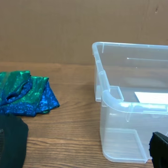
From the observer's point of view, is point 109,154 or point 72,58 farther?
point 72,58

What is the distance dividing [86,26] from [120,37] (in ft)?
0.447

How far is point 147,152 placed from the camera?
25.1 centimetres

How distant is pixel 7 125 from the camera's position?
0.953 ft

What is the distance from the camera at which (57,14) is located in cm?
53.3

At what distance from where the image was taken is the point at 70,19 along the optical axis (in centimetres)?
54.3

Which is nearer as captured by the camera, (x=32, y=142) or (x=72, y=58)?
(x=32, y=142)

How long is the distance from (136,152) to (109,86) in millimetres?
125

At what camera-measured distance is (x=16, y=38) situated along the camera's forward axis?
1.863 ft

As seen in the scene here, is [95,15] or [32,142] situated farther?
[95,15]

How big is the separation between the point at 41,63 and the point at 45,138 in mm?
375

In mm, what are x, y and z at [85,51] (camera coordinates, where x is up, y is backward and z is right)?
(130, -603, 4)

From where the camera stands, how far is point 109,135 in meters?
0.231

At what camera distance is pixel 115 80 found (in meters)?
0.452

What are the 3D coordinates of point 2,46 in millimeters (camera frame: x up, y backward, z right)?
(147, -581, -321)

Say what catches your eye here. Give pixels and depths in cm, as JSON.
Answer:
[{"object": "cardboard wall", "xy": [67, 28], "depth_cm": 55.8}]

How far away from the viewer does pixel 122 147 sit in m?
0.245

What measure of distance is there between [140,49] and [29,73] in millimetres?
315
